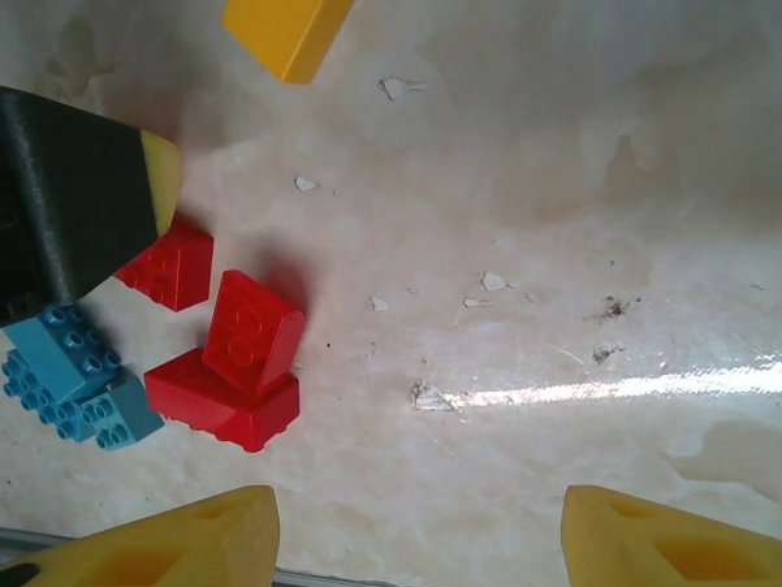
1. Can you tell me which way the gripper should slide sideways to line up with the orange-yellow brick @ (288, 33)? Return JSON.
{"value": "left"}
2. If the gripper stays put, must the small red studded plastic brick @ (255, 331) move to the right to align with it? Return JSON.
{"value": true}
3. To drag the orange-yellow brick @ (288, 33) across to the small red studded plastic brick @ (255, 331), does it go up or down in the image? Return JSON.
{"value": "down"}
